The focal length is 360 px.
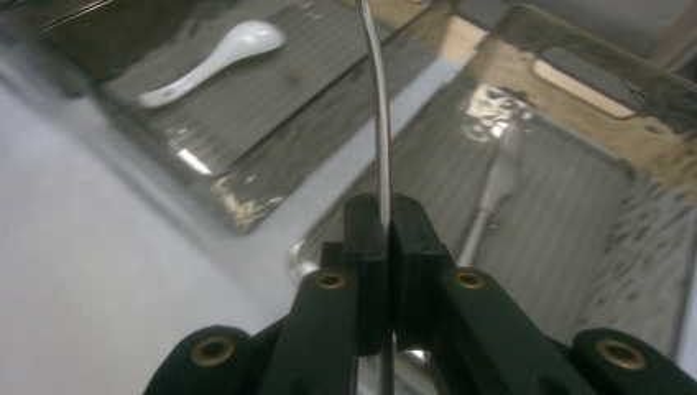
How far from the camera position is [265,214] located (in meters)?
0.238

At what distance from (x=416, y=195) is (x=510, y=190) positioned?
0.245 ft

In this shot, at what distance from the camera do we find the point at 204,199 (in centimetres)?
23.5

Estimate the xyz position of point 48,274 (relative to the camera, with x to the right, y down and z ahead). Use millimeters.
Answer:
(-180, 46, 213)

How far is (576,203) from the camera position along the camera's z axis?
273mm

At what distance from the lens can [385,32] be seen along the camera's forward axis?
34.7cm

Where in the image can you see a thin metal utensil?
(378,116)

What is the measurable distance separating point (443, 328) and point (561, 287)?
0.213 meters

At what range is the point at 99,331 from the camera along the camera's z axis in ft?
0.658

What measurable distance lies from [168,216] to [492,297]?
227mm

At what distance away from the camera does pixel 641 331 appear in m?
0.174

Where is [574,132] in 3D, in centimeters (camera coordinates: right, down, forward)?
(19.6, -5.6, 30.7)

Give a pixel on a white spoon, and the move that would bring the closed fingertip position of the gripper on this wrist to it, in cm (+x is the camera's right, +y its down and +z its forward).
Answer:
[214,56], offset (-11.9, -12.3, 18.1)

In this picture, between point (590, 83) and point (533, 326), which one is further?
point (590, 83)

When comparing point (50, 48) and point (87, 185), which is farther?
point (87, 185)

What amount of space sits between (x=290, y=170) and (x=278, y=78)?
11.7cm

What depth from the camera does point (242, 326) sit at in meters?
0.209

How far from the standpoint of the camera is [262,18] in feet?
1.103

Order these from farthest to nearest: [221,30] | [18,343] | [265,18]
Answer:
[265,18] > [221,30] > [18,343]
